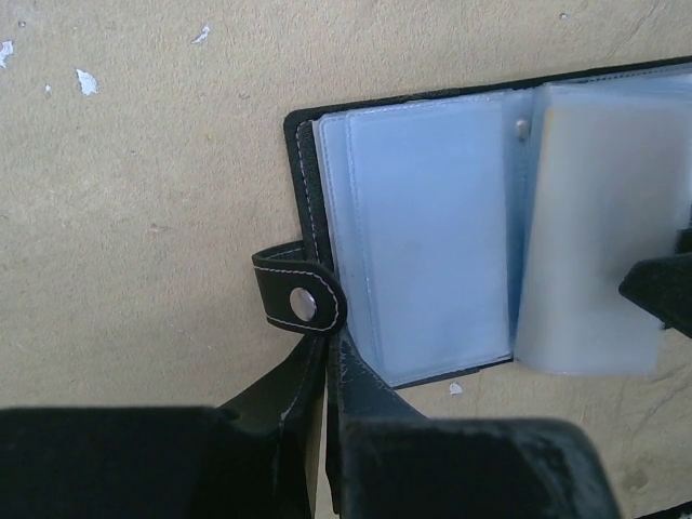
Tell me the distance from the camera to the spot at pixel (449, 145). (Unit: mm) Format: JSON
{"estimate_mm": 134}

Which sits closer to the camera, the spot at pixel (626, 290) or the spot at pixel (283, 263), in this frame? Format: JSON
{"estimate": "spot at pixel (283, 263)"}

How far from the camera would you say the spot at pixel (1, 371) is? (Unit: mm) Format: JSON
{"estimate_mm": 139}

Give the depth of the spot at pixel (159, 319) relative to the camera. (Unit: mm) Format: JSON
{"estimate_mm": 143}

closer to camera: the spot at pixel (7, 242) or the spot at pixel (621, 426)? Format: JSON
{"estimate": "spot at pixel (7, 242)"}

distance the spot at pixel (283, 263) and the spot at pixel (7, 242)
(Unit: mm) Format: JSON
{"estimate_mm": 91}

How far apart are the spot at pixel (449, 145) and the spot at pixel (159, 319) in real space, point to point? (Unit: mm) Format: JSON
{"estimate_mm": 113}

